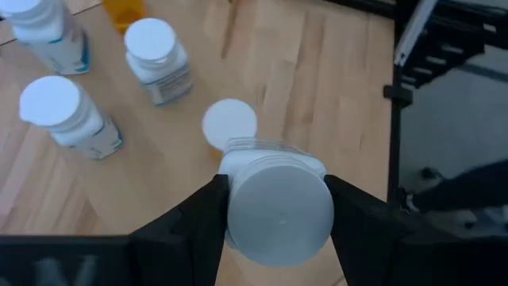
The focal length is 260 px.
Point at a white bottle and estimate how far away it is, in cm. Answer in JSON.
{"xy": [57, 106], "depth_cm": 18.2}
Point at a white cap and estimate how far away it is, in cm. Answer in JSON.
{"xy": [230, 119], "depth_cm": 21.3}
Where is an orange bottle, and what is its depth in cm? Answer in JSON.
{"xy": [125, 11], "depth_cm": 26.2}
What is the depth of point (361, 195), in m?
0.086
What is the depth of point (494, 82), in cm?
158.3
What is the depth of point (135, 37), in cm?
20.5
